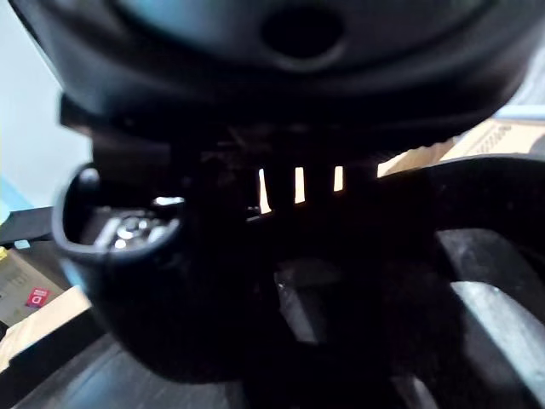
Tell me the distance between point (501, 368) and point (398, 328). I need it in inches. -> 1.5 in
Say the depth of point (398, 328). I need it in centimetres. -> 11.9 cm
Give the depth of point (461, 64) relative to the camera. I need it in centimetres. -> 4.9 cm
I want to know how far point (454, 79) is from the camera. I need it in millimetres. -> 51 mm
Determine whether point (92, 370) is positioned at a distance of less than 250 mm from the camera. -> Yes
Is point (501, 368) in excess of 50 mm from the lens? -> Yes
